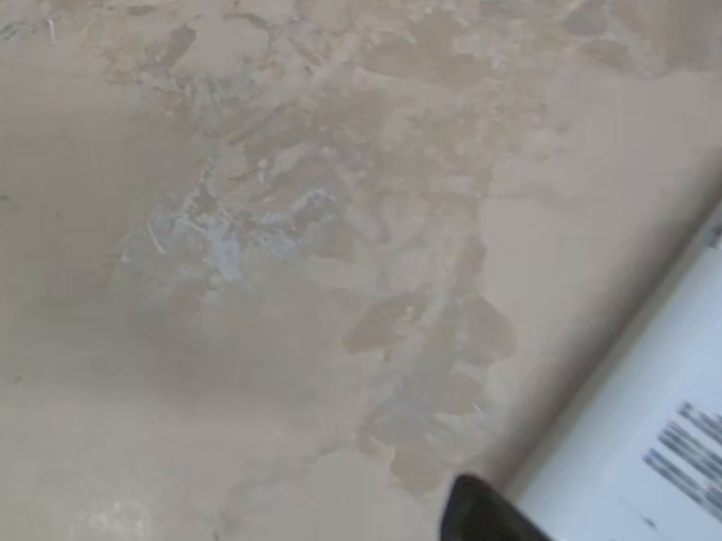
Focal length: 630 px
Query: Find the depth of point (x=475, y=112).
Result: Point (x=475, y=112) sits about 0.235 m away.
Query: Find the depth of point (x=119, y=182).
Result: Point (x=119, y=182) sits about 0.221 m away.
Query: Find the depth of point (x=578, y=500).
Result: Point (x=578, y=500) sits about 0.205 m away.
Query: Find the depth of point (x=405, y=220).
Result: Point (x=405, y=220) sits about 0.228 m away.
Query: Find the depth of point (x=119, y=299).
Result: Point (x=119, y=299) sits about 0.215 m away.
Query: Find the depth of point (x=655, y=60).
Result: Point (x=655, y=60) sits about 0.243 m away.
